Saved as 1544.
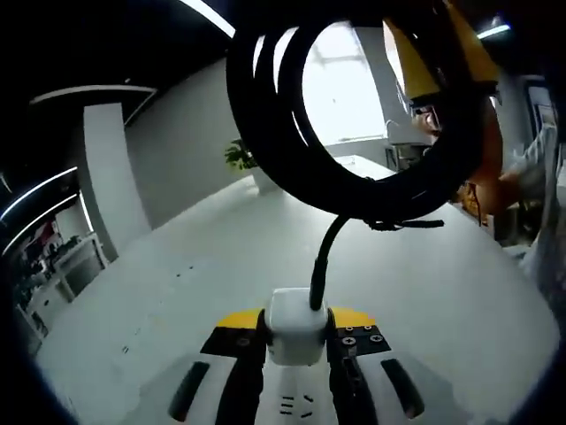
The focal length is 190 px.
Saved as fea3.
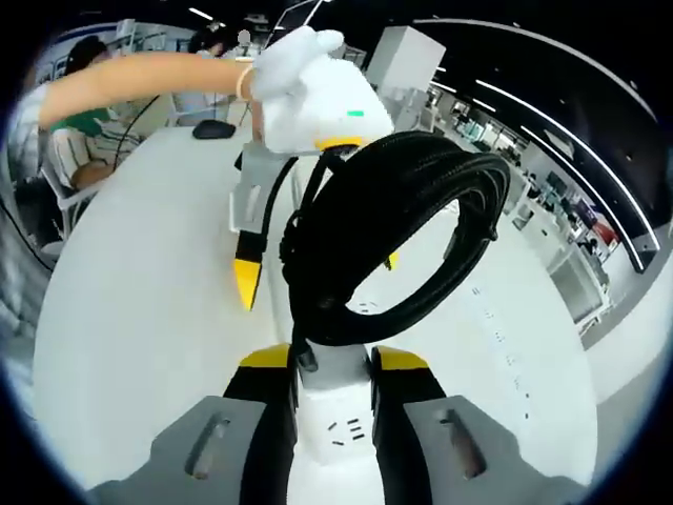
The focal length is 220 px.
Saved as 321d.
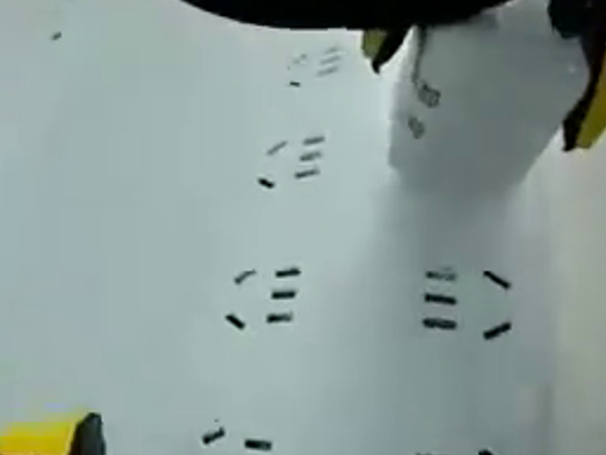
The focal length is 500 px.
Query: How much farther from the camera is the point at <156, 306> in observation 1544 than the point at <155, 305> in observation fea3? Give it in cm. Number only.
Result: 9.3
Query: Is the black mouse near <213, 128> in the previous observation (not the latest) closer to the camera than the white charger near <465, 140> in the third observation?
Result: no
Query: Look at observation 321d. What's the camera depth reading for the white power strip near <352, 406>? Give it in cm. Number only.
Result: 10.6
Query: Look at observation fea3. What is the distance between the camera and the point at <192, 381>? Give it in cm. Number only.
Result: 12.5
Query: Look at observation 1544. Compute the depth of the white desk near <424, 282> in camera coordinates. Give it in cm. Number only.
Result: 18.1
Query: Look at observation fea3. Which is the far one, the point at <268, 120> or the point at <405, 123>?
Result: point at <405, 123>
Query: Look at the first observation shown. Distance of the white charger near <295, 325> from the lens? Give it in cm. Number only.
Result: 8.7
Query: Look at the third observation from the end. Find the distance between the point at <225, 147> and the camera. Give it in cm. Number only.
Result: 217.4
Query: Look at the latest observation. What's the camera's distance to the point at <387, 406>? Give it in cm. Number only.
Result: 10.4
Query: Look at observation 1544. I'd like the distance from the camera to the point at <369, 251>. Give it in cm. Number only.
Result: 27.4
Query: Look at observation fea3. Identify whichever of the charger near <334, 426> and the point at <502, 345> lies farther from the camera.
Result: point at <502, 345>
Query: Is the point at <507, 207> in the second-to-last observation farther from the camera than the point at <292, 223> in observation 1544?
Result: yes
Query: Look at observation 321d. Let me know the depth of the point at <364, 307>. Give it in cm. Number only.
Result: 11.8
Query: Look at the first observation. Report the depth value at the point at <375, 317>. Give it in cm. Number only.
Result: 16.5
